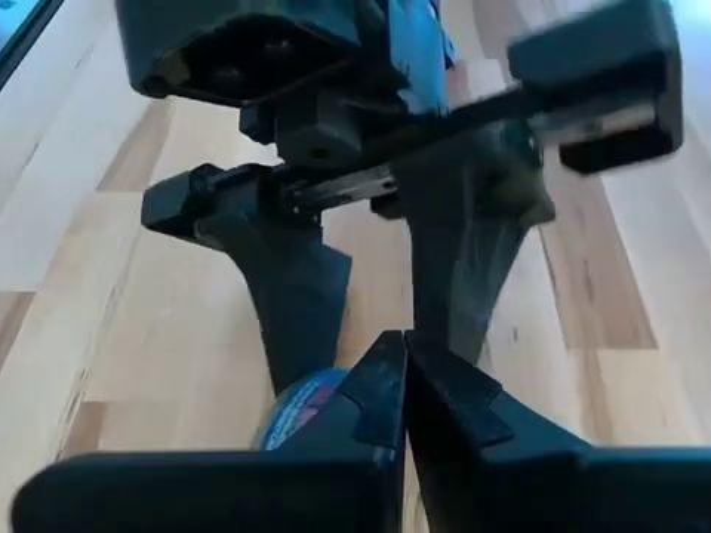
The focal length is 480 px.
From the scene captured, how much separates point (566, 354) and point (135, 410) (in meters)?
0.20

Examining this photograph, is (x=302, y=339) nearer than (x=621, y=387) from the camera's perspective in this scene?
Yes

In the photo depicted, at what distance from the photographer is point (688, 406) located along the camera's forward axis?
205mm

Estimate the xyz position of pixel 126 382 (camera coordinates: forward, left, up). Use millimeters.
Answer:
(221, 105, -53)

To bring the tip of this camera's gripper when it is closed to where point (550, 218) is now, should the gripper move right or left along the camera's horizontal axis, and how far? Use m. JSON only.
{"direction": "right", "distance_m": 0.049}

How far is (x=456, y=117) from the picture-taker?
138mm

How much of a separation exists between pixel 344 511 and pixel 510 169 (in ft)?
0.34

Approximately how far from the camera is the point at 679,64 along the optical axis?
0.10m

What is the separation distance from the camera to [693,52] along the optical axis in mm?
349

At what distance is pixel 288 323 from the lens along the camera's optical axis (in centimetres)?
15.9

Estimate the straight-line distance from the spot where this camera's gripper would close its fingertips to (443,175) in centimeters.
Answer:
4.6

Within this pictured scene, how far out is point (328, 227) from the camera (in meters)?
0.27

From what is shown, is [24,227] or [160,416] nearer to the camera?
[160,416]

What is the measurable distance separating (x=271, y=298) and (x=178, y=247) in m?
0.12

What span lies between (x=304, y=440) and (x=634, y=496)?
0.04m

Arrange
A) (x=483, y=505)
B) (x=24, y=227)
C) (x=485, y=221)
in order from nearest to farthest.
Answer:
(x=483, y=505), (x=485, y=221), (x=24, y=227)

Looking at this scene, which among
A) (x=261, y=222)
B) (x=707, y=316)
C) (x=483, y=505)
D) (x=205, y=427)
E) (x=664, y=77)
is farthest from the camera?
(x=707, y=316)

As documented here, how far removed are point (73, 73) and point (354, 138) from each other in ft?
1.05

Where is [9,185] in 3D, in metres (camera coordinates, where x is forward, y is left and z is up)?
(0.294, 0.211, 0.049)

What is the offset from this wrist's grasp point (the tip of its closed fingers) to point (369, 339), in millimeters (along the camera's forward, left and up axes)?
(120, 6, -16)

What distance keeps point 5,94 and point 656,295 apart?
441 mm

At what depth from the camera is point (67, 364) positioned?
0.23 metres

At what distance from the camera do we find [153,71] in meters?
0.11

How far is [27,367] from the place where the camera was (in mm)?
227

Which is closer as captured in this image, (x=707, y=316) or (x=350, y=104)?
(x=350, y=104)

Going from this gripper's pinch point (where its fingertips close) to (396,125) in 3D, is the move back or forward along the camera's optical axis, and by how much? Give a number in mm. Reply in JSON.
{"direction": "forward", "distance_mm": 37}

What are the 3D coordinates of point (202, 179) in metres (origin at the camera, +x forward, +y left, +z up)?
(0.176, 0.056, 0.032)
